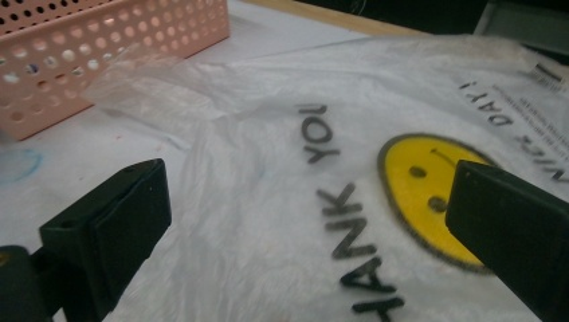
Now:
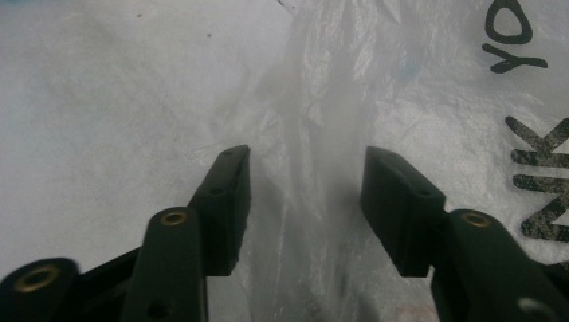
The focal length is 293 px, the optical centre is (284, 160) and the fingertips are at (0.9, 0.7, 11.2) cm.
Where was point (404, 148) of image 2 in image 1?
[259, 224]
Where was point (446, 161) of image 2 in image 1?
[285, 226]
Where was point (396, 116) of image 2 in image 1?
[253, 205]
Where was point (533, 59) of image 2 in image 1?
[332, 150]
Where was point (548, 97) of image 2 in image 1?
[340, 172]
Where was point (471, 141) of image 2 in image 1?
[299, 209]
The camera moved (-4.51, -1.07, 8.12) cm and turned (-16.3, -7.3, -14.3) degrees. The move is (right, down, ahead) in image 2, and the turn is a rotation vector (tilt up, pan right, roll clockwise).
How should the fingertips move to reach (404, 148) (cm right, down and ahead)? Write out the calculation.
In image 1: (259, 224)
Lens distortion: small
With the camera's turn undone = (259, 224) rotated by (16.3, 7.3, 14.3) degrees = (292, 137)
Parallax in x = 292 − 404 = -112 px
Pixels from centre = 292 − 284 = 8 px
Depth = (focal length × move right − pixels from centre × move ahead) ÷ parallax = (293 × (-4.51) − 8 × 8.12) ÷ (-112) = (-1321.43 − 64.96) ÷ (-112) = -1386.39 ÷ (-112) = 12.4 cm
Right of the camera = (x − centre x) × depth ÷ focal length = (404 − 284) × 12.4 ÷ 293 = 5.1 cm
Down from the camera = (y − centre y) × depth ÷ focal length = (148 − 160) × 12.4 ÷ 293 = -0.5 cm
From the fingertips = (right, down, depth) − fingertips = (5.1, -0.5, 12.4) − (0.9, 0.7, 11.2) = (4.2, -1.2, 1.2) cm
Between the fingers? maybe
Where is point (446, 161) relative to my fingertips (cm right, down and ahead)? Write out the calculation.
In image 1: (285, 226)
Lens distortion: small
With the camera's turn undone = (285, 226) rotated by (16.3, 7.3, 14.3) degrees = (316, 145)
Parallax in x = 316 − 446 = -130 px
Pixels from centre = 316 − 284 = 32 px
Depth = (focal length × move right − pixels from centre × move ahead) ÷ parallax = (293 × (-4.51) − 32 × 8.12) ÷ (-130) = (-1321.43 − 259.84) ÷ (-130) = -1581.27 ÷ (-130) = 12.2 cm
Right of the camera = (x − centre x) × depth ÷ focal length = (446 − 284) × 12.2 ÷ 293 = 6.7 cm
Down from the camera = (y − centre y) × depth ÷ focal length = (161 − 160) × 12.2 ÷ 293 = 0.0 cm
From the fingertips = (right, down, depth) − fingertips = (6.7, 0.0, 12.2) − (0.9, 0.7, 11.2) = (5.8, -0.7, 1.0) cm
Between the fingers? no
